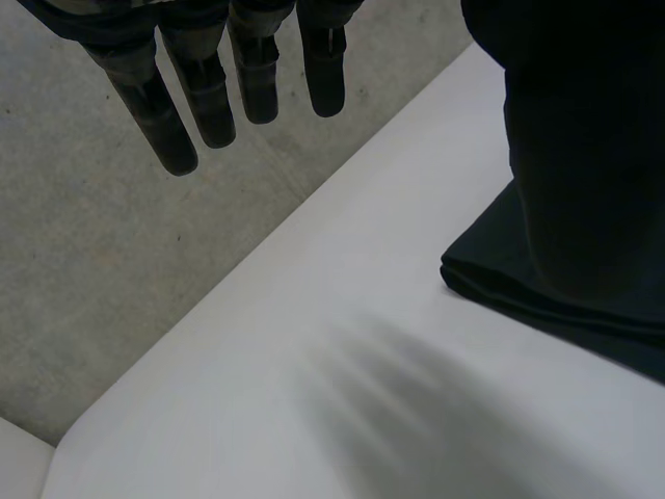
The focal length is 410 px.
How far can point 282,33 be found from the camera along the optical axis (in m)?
0.68

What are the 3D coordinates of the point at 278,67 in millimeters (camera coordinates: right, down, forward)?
(-92, -315, 687)

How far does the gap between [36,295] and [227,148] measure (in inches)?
14.11

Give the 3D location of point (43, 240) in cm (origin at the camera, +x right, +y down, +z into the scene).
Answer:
(-41.8, -1.8, 58.2)

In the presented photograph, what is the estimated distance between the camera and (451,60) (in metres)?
0.83

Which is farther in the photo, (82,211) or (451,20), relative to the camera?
(451,20)

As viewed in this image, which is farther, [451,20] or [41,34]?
[451,20]

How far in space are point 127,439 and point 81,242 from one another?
0.952 ft

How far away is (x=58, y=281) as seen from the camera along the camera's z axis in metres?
0.60

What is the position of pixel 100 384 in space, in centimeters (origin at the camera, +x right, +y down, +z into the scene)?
(-37.2, 20.9, 64.5)

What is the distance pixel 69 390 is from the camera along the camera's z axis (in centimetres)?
62.7

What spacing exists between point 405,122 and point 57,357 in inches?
27.07

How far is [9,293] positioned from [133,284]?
15.9 centimetres

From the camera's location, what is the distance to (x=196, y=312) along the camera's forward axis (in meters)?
0.67

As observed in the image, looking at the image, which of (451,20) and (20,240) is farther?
(451,20)

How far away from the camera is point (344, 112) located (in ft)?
2.47

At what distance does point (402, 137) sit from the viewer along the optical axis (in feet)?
2.28

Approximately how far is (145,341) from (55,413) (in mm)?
165

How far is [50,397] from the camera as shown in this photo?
0.62 metres

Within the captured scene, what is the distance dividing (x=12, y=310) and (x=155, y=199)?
0.25 m

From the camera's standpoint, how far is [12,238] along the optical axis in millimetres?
567
